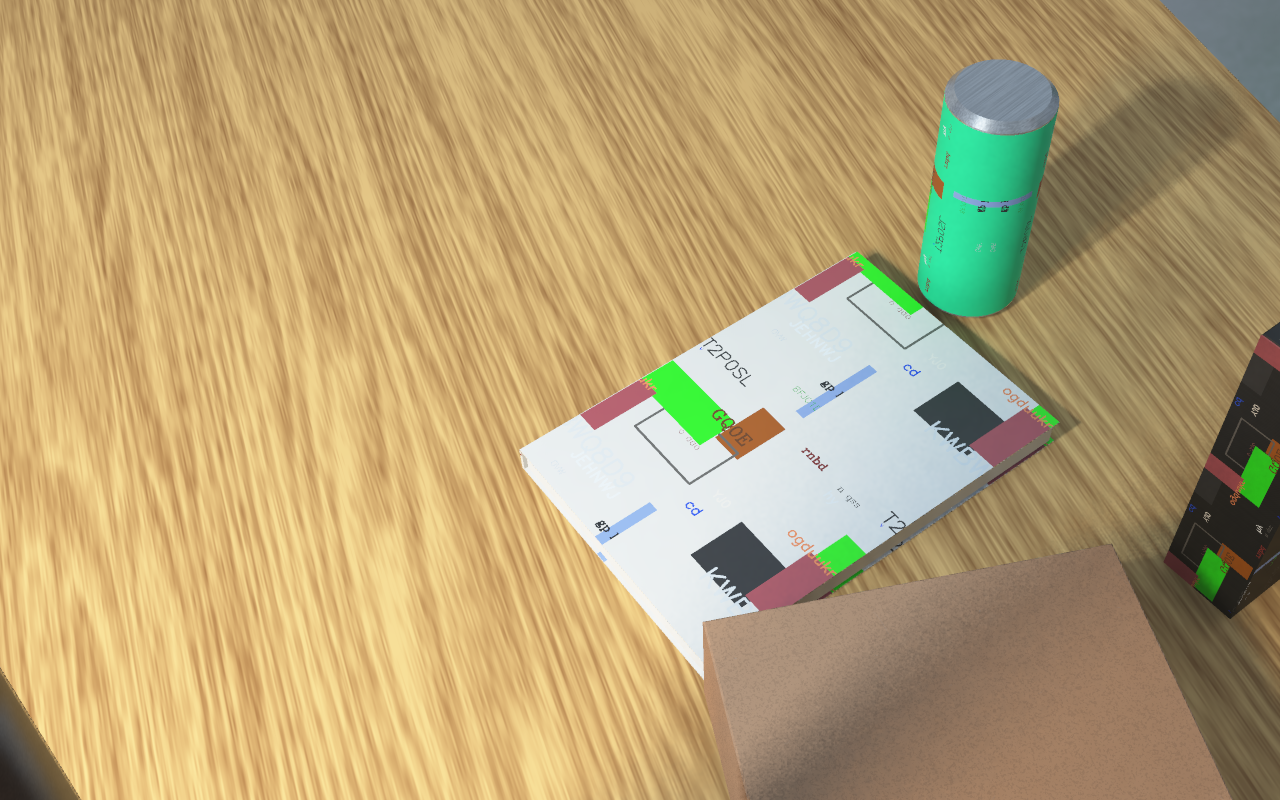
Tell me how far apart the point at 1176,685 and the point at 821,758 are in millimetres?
142

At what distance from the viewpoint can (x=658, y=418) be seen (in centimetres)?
72.6

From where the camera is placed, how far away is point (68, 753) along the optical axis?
64.4 cm

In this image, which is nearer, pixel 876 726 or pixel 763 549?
pixel 876 726

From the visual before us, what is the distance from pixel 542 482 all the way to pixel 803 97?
0.321 metres

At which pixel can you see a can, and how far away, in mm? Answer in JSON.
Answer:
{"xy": [985, 185], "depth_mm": 702}

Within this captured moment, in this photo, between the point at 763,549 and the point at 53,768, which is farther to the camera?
the point at 763,549

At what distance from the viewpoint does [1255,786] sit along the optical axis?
611 mm

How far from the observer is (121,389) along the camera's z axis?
774mm

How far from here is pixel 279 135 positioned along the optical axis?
89.6 cm

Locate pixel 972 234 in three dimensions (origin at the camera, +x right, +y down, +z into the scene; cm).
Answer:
(16.4, -8.2, 72.8)

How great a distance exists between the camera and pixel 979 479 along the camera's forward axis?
0.702m

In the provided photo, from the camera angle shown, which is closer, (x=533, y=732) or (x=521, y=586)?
(x=533, y=732)

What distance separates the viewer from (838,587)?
67.8cm

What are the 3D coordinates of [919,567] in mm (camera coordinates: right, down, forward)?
(130, 78, 684)

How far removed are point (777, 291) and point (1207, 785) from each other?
350mm

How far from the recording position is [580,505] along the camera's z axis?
0.695 meters

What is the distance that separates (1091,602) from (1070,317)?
0.224 meters
